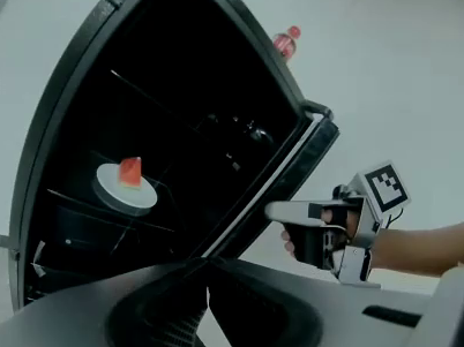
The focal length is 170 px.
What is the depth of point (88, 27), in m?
0.129
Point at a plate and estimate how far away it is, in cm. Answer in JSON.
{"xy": [114, 188], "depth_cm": 34.5}
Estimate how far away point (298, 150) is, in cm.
31.6
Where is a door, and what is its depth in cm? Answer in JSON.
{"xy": [284, 161], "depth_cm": 32.9}
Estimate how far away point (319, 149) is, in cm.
30.2
